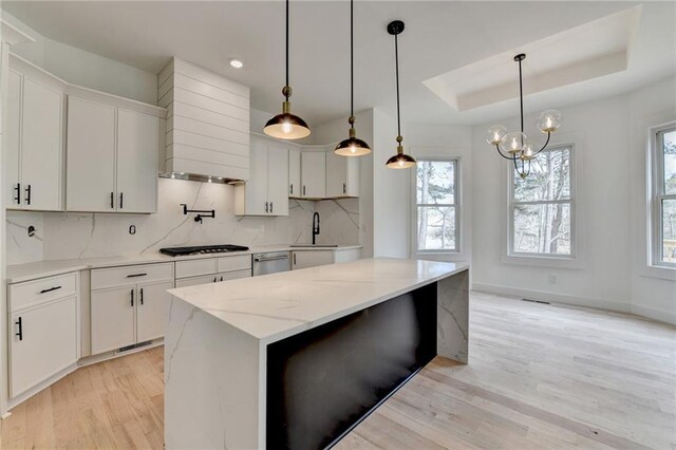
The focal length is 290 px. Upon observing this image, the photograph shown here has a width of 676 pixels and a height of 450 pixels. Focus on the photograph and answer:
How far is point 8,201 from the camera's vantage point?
6.88 feet

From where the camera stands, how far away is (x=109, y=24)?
250cm

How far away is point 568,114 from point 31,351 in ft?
21.3

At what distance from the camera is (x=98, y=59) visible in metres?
2.96

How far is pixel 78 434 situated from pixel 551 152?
19.9 feet

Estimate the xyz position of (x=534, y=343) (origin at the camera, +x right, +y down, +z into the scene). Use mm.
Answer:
(1995, 1203, 2965)

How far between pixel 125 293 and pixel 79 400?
863 mm

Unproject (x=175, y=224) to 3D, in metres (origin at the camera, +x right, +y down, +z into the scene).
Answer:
(-1.91, -0.01, 3.44)

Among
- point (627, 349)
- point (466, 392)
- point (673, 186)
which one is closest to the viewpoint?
point (466, 392)

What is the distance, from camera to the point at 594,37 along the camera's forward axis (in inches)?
118

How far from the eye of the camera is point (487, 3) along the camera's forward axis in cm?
228

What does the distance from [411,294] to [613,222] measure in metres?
3.59

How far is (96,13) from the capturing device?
93.0 inches

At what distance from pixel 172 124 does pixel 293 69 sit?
140cm

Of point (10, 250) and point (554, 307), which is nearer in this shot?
point (10, 250)

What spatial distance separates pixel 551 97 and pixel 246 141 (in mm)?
4101

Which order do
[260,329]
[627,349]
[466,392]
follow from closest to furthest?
[260,329] < [466,392] < [627,349]

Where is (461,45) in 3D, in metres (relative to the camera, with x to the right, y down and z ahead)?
(1.18, -1.72, 2.82)

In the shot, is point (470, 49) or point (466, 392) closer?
point (466, 392)

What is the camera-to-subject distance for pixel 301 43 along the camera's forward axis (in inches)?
109

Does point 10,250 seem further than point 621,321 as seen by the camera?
No

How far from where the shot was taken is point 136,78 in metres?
3.18

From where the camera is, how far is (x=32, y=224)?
2.54 m
